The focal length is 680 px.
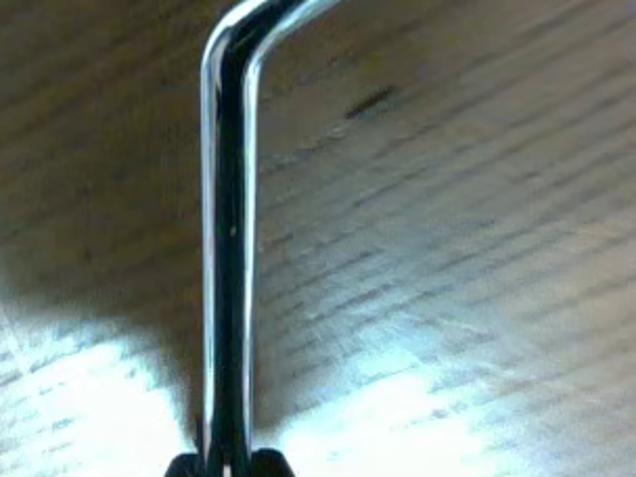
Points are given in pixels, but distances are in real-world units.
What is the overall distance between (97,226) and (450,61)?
4.7 centimetres

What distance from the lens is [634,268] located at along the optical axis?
96 millimetres

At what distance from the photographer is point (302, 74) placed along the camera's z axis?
7.9cm

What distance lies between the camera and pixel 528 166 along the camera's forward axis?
88 mm

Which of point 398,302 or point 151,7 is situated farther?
point 398,302

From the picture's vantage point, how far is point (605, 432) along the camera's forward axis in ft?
0.355

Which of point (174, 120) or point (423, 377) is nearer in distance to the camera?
point (174, 120)

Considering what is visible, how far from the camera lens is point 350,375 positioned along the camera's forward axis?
0.098 metres

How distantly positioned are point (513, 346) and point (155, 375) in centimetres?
5.0

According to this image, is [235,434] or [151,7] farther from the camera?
[235,434]

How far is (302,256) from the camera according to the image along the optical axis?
3.50 inches

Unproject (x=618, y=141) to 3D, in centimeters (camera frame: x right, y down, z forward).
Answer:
(3.6, -1.2, 8.8)

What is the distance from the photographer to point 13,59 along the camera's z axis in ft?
0.241

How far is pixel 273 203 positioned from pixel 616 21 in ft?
0.143

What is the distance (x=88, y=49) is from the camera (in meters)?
0.074

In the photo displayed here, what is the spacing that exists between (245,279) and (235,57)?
0.094 feet

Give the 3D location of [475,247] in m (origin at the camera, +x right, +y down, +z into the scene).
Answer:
(0.020, 0.001, 0.091)

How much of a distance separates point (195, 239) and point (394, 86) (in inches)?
1.19

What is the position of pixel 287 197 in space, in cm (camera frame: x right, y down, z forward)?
(-0.4, -0.5, 8.5)

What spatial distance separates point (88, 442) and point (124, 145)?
0.047 m

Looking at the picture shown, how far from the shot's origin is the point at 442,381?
0.329 feet
